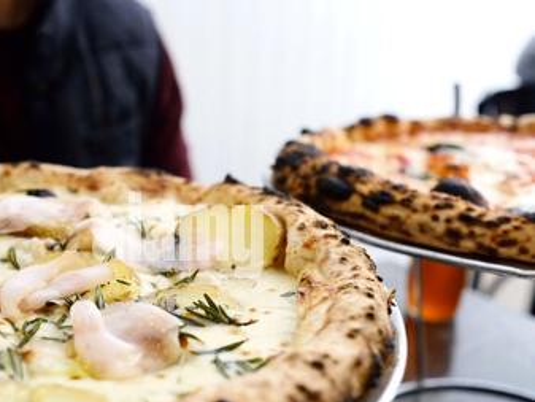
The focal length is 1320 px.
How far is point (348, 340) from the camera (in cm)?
83.3
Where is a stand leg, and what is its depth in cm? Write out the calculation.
Pixel: (419, 320)
Edge pixels: (418, 258), (419, 380)
Span in the image = √((419 - 418)² + (380 - 258)²) = 122 px
Actual span ≈ 12.0 cm
Depth = focal length × actual span / span in the image = 1320 × 12.0 / 122 = 129.8 cm
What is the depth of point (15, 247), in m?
1.01
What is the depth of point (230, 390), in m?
0.78
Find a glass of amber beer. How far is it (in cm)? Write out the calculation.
Pixel: (435, 289)
Edge pixels: (432, 321), (438, 262)
Span in the image = √((438 - 432)² + (321 - 262)²) = 59 px
Actual span ≈ 6.4 cm
Depth = focal length × actual span / span in the image = 1320 × 6.4 / 59 = 143.2 cm
